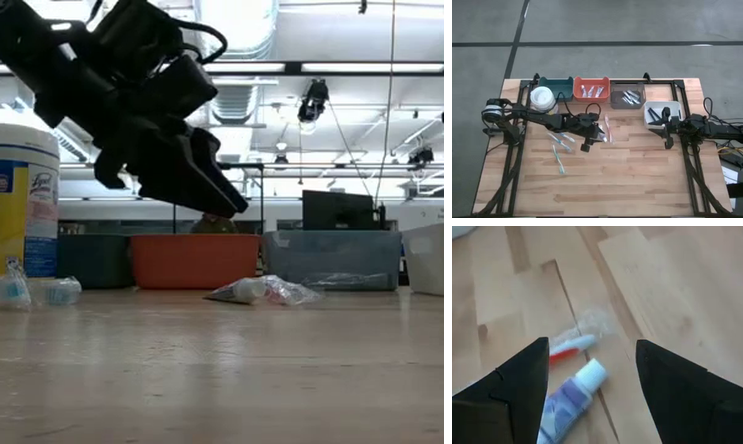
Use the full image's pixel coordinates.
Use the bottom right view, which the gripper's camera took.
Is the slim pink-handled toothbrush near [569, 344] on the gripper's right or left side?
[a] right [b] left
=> b
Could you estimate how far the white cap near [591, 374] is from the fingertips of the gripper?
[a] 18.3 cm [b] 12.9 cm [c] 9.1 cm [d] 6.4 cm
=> d
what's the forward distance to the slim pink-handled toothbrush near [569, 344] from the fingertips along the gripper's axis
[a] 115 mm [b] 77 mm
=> b
